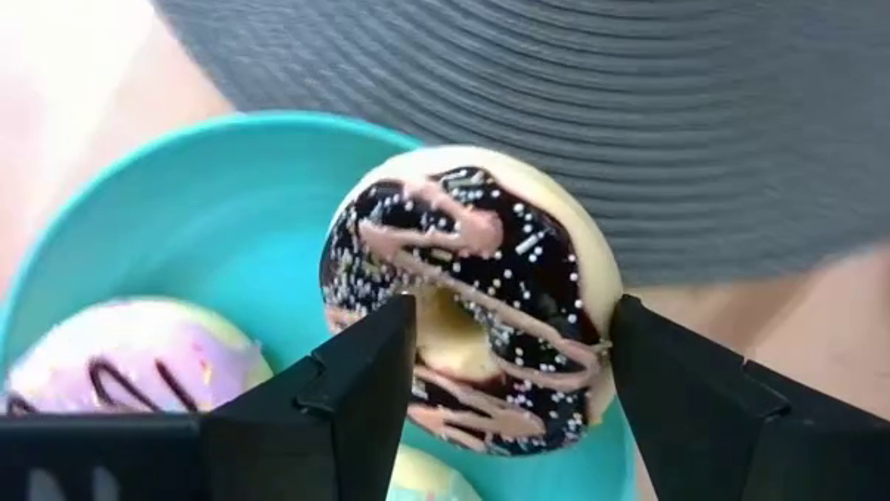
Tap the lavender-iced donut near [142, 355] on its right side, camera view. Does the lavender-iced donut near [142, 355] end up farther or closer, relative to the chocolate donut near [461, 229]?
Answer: farther
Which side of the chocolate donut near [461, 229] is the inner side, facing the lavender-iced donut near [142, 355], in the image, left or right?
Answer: left
